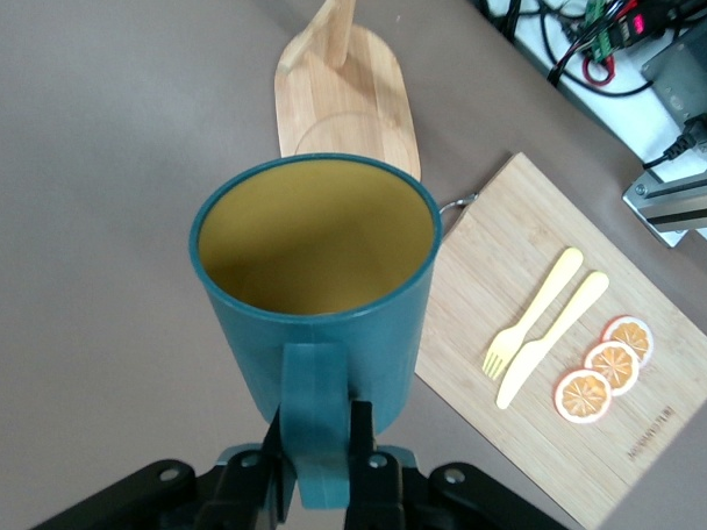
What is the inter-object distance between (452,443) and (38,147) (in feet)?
1.672

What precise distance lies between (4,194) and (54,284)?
0.098 metres

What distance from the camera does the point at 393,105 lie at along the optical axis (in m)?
0.459

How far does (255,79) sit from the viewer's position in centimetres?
45.8

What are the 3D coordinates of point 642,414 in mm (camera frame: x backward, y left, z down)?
(-470, -306, 158)

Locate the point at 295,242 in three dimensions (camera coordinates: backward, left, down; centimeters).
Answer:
(-17.8, 2.3, -0.9)

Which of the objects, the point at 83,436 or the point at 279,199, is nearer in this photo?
the point at 279,199

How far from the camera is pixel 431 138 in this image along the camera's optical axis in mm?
473

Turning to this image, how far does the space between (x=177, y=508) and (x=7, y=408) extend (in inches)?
17.37

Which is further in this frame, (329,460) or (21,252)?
(21,252)

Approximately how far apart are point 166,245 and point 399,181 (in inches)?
13.82

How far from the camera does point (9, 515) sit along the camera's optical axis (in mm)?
423

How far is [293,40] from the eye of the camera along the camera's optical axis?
17.83 inches

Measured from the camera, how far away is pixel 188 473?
11.1 cm

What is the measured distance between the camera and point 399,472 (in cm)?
11.2

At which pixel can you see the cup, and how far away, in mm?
(315, 270), 186 mm

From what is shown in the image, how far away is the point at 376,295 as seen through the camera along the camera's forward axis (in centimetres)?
18.6

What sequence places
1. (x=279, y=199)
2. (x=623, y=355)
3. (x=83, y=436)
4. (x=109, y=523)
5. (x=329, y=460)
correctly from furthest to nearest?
(x=623, y=355)
(x=83, y=436)
(x=279, y=199)
(x=329, y=460)
(x=109, y=523)
